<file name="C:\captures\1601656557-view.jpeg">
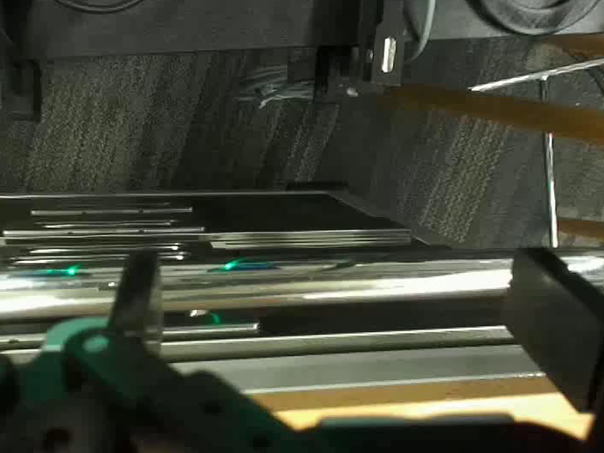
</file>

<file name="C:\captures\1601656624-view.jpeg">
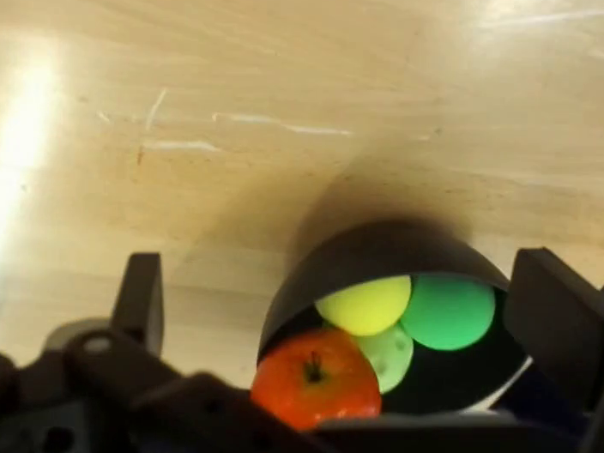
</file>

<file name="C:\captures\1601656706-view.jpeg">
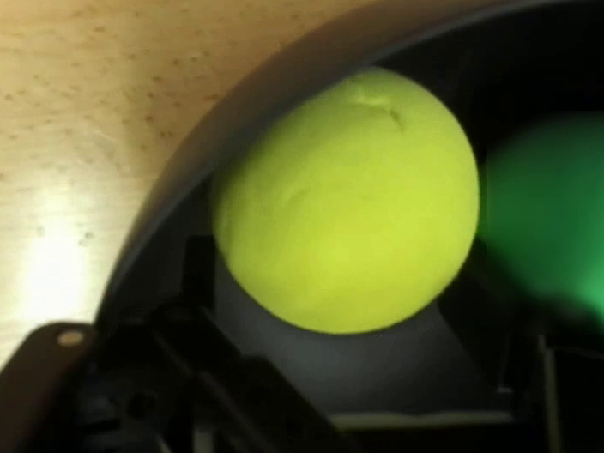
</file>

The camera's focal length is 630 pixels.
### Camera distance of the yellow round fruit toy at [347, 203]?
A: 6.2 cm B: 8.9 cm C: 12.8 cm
C

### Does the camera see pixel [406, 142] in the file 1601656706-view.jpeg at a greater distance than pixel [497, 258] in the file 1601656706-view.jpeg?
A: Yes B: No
B

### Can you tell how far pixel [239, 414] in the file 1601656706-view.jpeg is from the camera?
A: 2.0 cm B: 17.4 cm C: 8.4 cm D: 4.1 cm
C

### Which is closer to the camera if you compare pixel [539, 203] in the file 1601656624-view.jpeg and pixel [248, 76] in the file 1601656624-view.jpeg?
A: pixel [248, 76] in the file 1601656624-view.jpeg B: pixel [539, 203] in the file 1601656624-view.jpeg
A

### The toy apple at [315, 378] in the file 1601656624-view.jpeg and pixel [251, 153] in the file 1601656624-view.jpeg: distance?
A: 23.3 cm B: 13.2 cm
B

